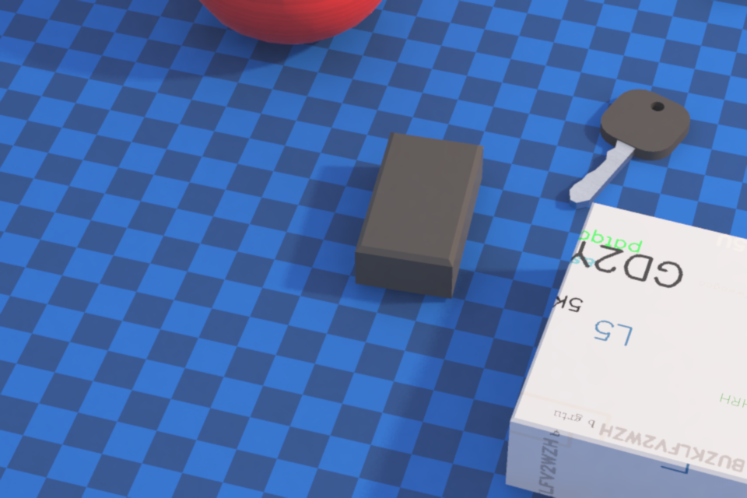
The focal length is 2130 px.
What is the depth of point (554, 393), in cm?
51.3
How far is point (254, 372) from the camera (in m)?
0.552
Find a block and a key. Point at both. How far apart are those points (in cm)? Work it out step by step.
Block: pixel (419, 215), depth ≈ 56.8 cm
Key: pixel (633, 138), depth ≈ 60.5 cm
Gap in the image plane ≈ 6.6 cm
Depth gap = 60.5 − 56.8 = 3.7 cm
Total distance = √(gap in the image plane² + depth gap²) = √(6.6² + 3.7²) = 7.6 cm
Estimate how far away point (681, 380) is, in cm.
51.6
